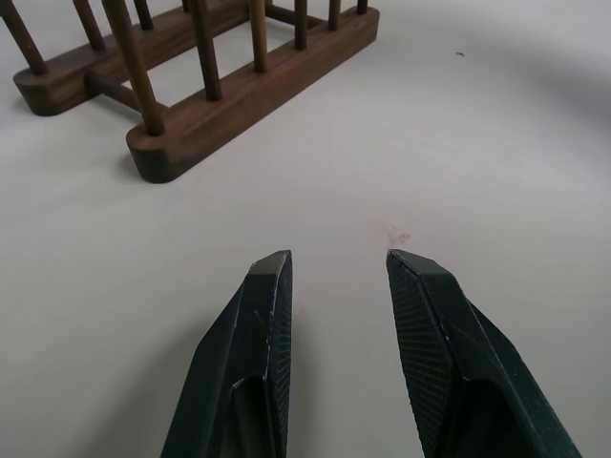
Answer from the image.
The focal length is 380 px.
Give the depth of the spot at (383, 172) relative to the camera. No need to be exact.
~7 in
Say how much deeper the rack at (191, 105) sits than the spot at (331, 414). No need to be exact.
~3 in
